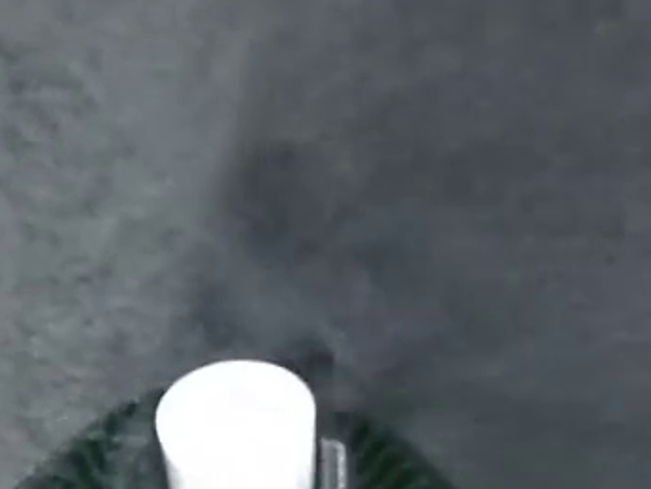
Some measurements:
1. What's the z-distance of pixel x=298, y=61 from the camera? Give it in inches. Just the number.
4.2
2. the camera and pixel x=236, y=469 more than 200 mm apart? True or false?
False.
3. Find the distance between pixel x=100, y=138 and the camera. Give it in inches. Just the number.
4.4
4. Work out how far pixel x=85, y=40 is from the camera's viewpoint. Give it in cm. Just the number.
10.7
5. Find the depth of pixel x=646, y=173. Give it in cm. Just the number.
11.1
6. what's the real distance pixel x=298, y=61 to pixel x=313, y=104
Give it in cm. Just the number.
0.6
